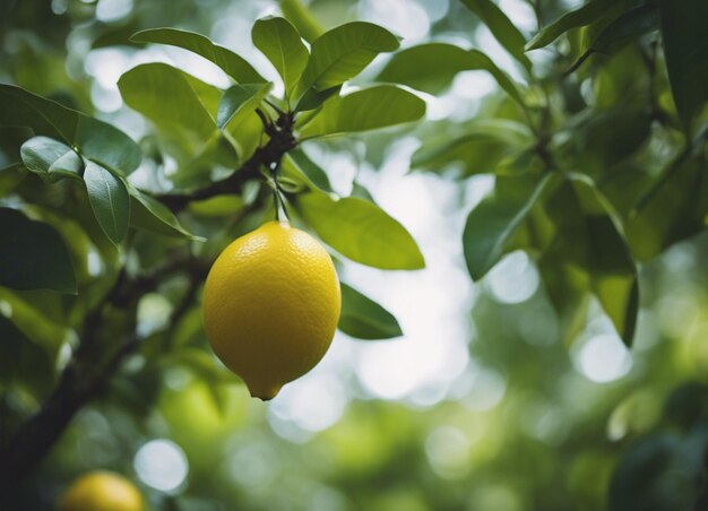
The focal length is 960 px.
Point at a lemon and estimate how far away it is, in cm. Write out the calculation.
Location: (272, 305)
Edge pixels: (260, 398), (283, 222)
Size in the image = √((283 − 260)² + (398 − 222)²) = 177 px
Physical size ≈ 8.0 cm
Depth = focal length × physical size / size in the image = 960 × 8.0 / 177 = 43.4 cm
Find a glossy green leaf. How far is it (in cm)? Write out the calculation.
Location: (596, 250)
Edge pixels: (564, 182), (632, 338)
Size in the image = √((632 − 564)² + (338 − 182)²) = 170 px
Physical size ≈ 9.4 cm
Depth = focal length × physical size / size in the image = 960 × 9.4 / 170 = 53.1 cm
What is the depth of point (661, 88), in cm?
55.2
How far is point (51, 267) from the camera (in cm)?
46.1
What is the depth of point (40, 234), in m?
0.47
